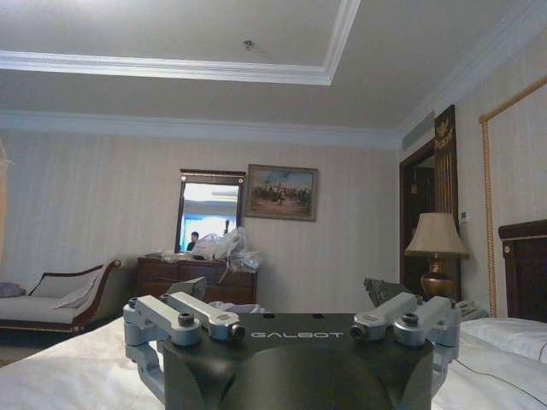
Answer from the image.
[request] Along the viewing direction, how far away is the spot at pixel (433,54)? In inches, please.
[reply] 98.7 in.
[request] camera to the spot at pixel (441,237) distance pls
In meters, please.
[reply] 2.343 m.
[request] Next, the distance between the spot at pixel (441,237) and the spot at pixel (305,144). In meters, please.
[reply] 2.018 m.
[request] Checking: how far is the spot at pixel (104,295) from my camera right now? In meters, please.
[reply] 2.991 m.
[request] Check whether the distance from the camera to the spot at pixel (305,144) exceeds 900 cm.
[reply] No.
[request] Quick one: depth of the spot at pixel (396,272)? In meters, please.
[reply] 3.711 m.
